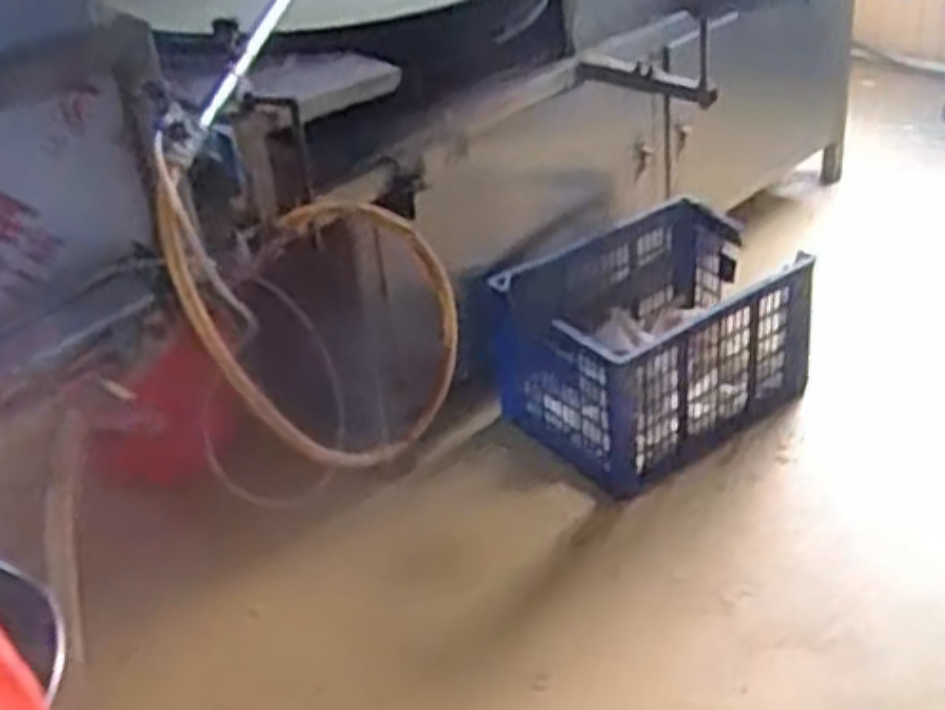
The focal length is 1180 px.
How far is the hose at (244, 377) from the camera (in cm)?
128.5
